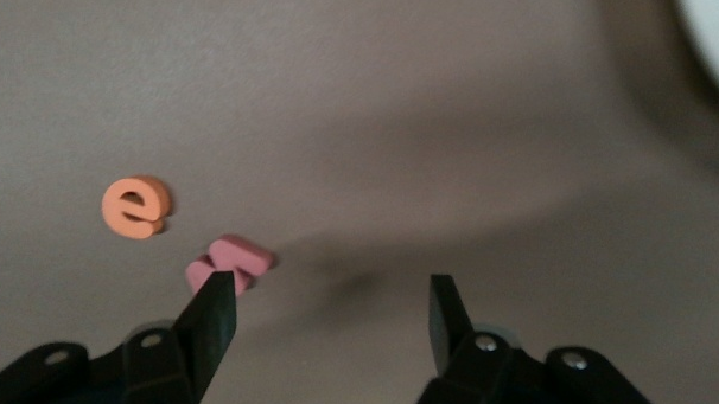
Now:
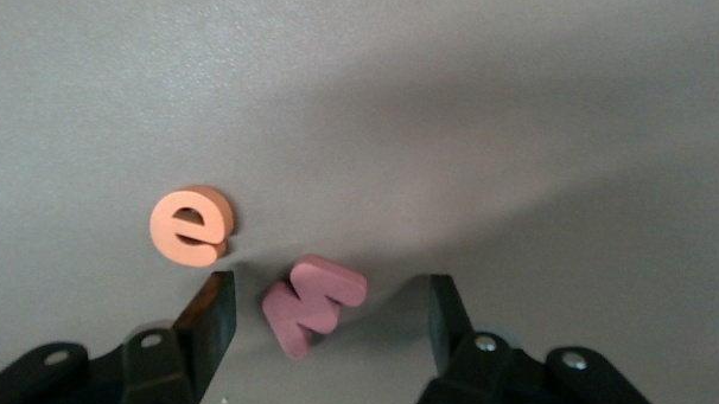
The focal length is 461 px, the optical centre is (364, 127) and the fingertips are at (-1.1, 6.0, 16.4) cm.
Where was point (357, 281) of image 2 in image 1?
[261, 256]
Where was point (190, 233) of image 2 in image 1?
[133, 212]
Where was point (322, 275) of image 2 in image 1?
[234, 250]
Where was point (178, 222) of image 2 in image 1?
[124, 202]
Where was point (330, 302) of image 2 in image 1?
[239, 271]
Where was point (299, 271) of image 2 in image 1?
[216, 246]
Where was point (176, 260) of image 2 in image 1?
[121, 233]
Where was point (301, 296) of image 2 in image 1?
[217, 266]
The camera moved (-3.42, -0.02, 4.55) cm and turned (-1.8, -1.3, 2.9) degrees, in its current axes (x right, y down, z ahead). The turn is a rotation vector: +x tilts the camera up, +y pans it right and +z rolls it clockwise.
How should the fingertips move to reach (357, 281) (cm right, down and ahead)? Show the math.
In image 1: (261, 256)
Lens distortion: small
Without the rotation = (261, 256) rotated by (1.8, 1.3, -2.9) degrees = (279, 245)
Parallax in x = 279 − 357 = -78 px
Pixels from centre = 279 − 364 = -85 px
Depth = (focal length × move right − pixels from centre × move ahead) / parallax = (461 × (-3.42) − (-85) × 4.55) / (-78) = (-1576.62 − (-386.75)) / (-78) = -1189.87 / (-78) = 15.3 cm
Right of the camera = (x − centre x) × depth / focal length = (357 − 364) × 15.3 / 461 = -0.2 cm
Down from the camera = (y − centre y) × depth / focal length = (281 − 127) × 15.3 / 461 = 5.1 cm
Offset = (right, down, depth) − fingertips = (-0.2, 5.1, 15.3) − (-1.1, 6.0, 16.4) = (0.9, -0.9, -1.1) cm
Would the fingertips close on that exact spot? yes
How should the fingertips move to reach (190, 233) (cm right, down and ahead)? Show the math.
In image 1: (133, 212)
Lens distortion: small
Without the rotation = (133, 212) rotated by (1.8, 1.3, -2.9) degrees = (151, 207)
Parallax in x = 151 − 190 = -39 px
Pixels from centre = 151 − 364 = -213 px
Depth = (focal length × move right − pixels from centre × move ahead) / parallax = (461 × (-3.42) − (-213) × 4.55) / (-39) = (-1576.62 − (-969.15)) / (-39) = -607.47 / (-39) = 15.6 cm
Right of the camera = (x − centre x) × depth / focal length = (190 − 364) × 15.6 / 461 = -5.9 cm
Down from the camera = (y − centre y) × depth / focal length = (233 − 127) × 15.6 / 461 = 3.6 cm
Offset = (right, down, depth) − fingertips = (-5.9, 3.6, 15.6) − (-1.1, 6.0, 16.4) = (-4.8, -2.4, -0.8) cm
Would the fingertips close on that exact spot? no
